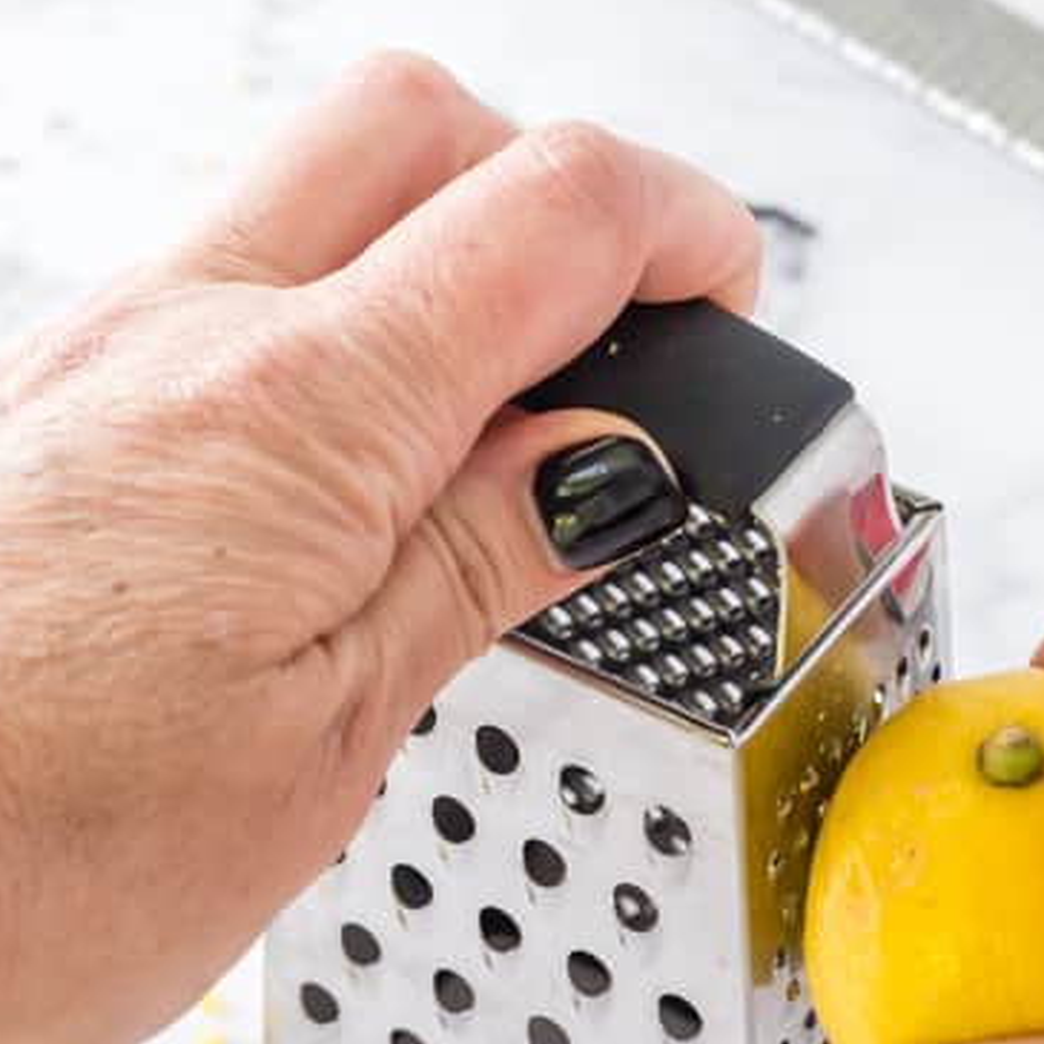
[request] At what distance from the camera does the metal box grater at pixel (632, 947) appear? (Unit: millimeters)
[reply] 712
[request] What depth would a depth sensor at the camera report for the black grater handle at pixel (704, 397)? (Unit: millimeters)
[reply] 681
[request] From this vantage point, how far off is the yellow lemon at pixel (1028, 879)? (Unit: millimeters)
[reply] 668
